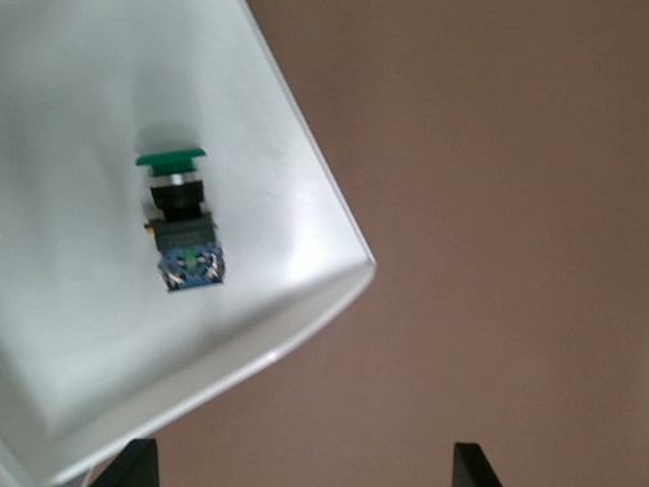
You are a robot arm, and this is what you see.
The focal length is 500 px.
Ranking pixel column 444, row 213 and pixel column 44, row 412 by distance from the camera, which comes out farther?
pixel column 444, row 213
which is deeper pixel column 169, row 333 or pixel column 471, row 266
pixel column 471, row 266
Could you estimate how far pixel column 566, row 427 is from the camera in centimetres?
46.5
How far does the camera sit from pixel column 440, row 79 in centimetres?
40.4
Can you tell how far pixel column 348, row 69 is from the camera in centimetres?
39.3
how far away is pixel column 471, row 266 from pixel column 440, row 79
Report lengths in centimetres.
15.6
